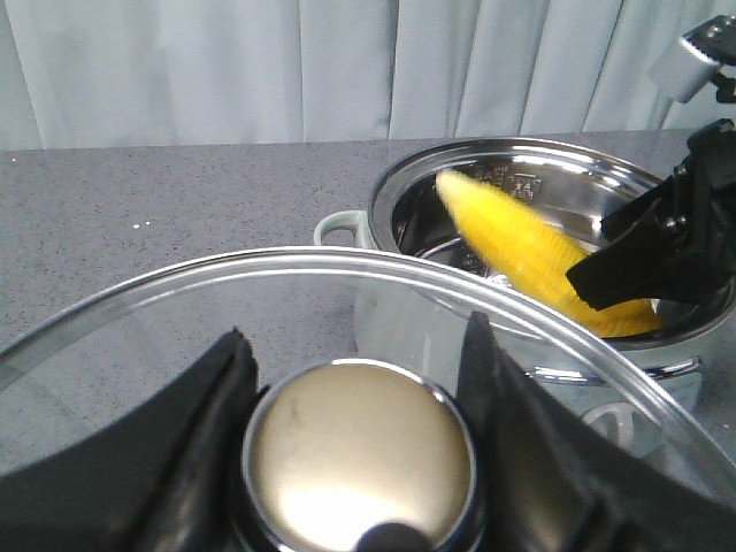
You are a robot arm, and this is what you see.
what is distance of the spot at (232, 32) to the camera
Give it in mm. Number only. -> 654
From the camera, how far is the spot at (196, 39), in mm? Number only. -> 653
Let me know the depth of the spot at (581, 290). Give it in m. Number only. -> 0.323
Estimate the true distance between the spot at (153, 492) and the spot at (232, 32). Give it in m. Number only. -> 0.661
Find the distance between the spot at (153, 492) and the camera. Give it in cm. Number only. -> 7.0
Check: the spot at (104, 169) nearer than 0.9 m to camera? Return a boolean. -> true
